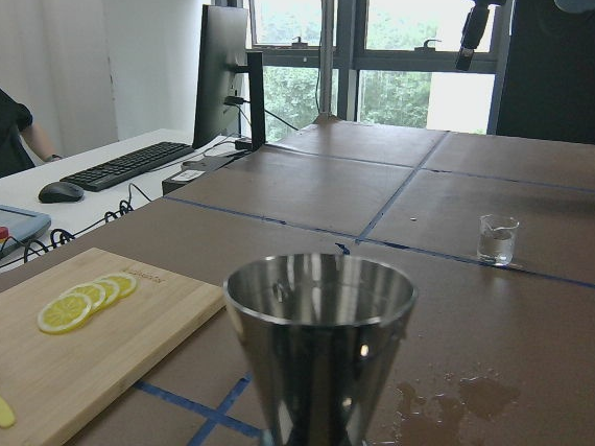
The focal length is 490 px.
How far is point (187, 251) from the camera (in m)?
0.724
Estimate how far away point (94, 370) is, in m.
0.461
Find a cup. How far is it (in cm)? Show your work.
Location: (498, 229)
Edge pixels: (493, 263), (500, 215)
Span in pixels = sqrt((500 - 493)^2 + (263 - 215)^2) = 49 px
Real span ≈ 6.8 cm
Distance = focal length * real span / span in pixels = 490 * 6.8 / 49 = 68.0 cm
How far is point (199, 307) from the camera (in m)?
0.556
